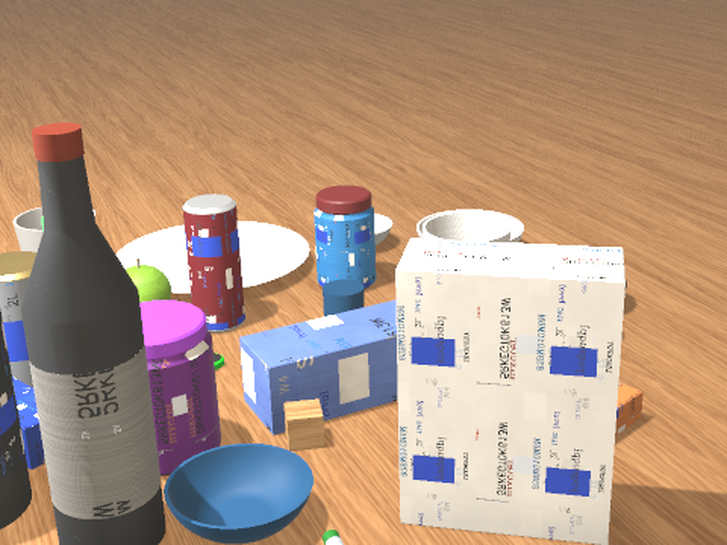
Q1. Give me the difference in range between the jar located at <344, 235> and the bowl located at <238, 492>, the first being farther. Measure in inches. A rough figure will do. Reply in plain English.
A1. Relative to the camera, the jar located at <344, 235> is deeper than the bowl located at <238, 492> by 13 inches.

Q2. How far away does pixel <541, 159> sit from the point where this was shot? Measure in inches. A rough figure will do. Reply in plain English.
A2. Pixel <541, 159> has a depth from the camera of 62 inches.

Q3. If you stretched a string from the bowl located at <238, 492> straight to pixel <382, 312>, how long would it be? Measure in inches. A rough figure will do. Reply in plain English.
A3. The vector from the bowl located at <238, 492> to pixel <382, 312> has a length of 9 inches.

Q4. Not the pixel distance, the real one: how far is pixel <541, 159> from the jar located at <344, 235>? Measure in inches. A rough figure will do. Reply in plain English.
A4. The real-world distance between pixel <541, 159> and the jar located at <344, 235> is approximately 23 inches.

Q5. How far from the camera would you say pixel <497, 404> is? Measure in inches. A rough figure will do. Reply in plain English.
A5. In camera coordinates, pixel <497, 404> has a depth of 28 inches.

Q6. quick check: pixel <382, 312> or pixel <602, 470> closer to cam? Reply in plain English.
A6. In the depth comparison of pixel <382, 312> and pixel <602, 470>, the closer one is pixel <602, 470>.

